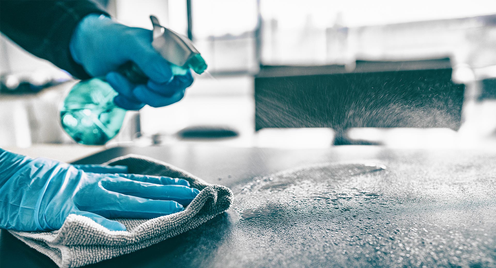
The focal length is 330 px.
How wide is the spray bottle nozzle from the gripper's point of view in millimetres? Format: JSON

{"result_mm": 31}

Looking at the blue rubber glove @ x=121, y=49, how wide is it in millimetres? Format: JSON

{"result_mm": 83}

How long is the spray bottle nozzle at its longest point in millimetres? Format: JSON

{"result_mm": 81}

